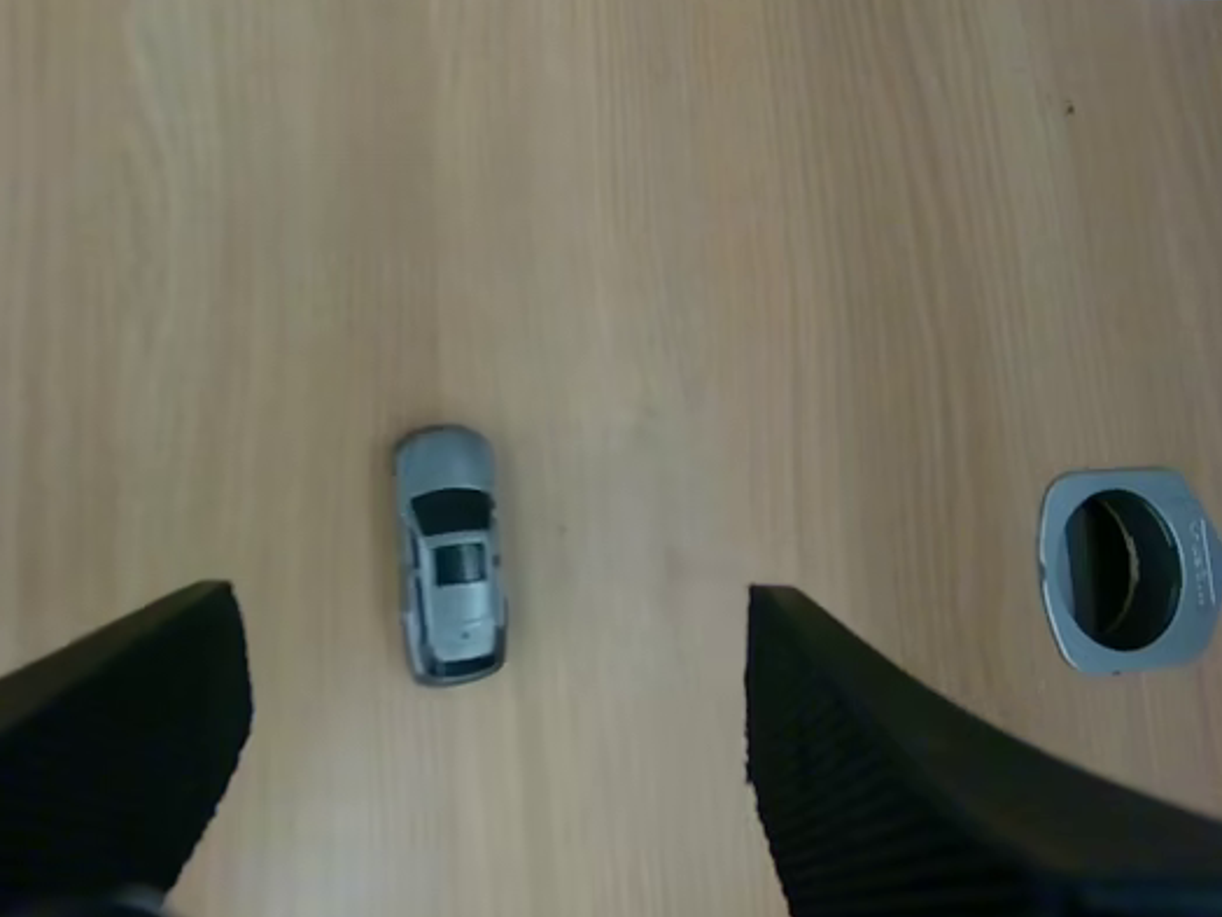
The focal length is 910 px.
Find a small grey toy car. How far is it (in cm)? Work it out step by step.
Position in the image: (455, 614)
Endpoints: (444, 428), (457, 682)
Apparent size = √((457 − 444)² + (682 − 428)²) = 254 px
Real size ≈ 6.5 cm
Distance from the camera = focal length × real size / apparent size = 910 × 6.5 / 254 = 23.3 cm
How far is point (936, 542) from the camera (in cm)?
29.6
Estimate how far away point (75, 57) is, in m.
0.243
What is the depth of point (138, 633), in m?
0.094
